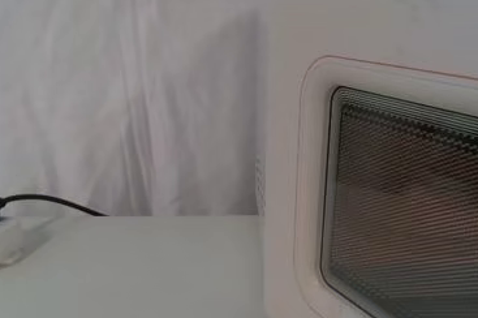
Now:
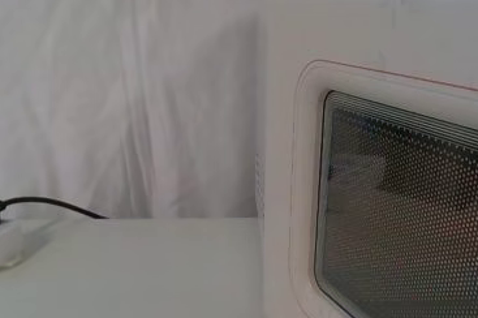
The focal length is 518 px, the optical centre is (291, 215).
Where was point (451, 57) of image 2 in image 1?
[457, 50]
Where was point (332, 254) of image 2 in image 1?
[335, 250]
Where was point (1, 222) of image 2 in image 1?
[1, 219]
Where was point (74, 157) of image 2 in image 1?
[74, 154]
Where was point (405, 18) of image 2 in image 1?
[410, 11]
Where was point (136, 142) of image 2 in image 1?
[136, 140]
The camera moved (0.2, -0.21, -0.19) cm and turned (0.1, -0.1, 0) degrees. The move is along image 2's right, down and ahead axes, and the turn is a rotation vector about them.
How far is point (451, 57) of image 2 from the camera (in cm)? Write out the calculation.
In image 1: (457, 50)
Lens distortion: small
Corrected for the turn = (457, 50) rotated by (-0.1, 0.1, 0) degrees = (458, 51)
Disparity in x = 458 - 451 = 7 px, too small to triangulate
Depth ≈ 19.8 cm
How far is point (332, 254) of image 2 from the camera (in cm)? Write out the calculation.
In image 1: (335, 250)
Lens distortion: small
Corrected for the turn = (335, 250) rotated by (-0.1, 0.1, 0) degrees = (336, 251)
Disparity in x = 336 - 332 = 4 px, too small to triangulate
Depth ≈ 30.9 cm
